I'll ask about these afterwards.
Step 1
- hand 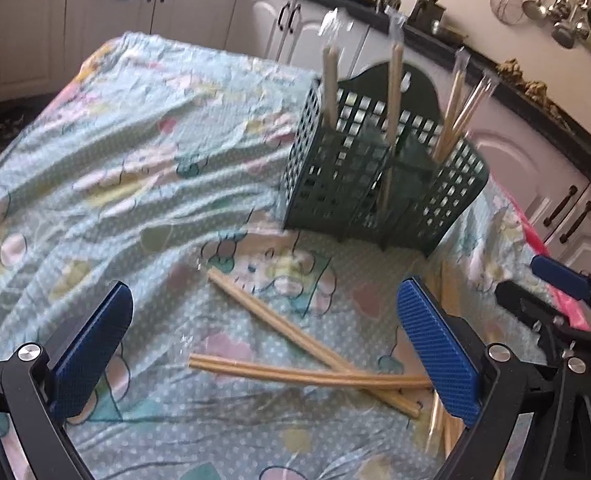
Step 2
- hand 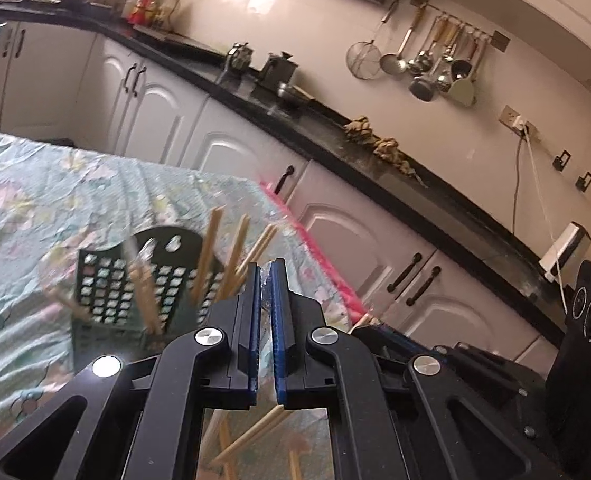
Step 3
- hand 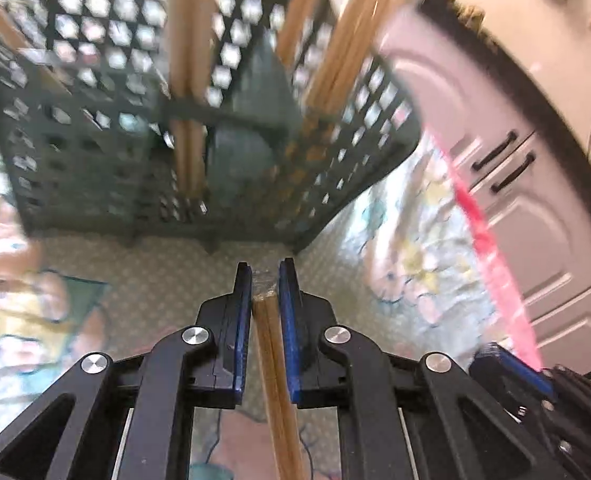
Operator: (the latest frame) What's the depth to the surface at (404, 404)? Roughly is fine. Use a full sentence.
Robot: The image puts the surface at (404, 404) at a depth of 74 mm.
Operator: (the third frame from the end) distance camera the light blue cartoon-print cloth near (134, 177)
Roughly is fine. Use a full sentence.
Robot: From the look of it, the light blue cartoon-print cloth near (134, 177) is 271 mm from the camera.
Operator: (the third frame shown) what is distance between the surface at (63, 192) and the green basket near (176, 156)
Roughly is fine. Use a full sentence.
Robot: Between the surface at (63, 192) and the green basket near (176, 156), the distance is 54 mm.
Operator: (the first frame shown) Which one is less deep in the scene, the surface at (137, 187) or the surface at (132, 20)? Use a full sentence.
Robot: Between the surface at (137, 187) and the surface at (132, 20), the lens is nearest to the surface at (137, 187).
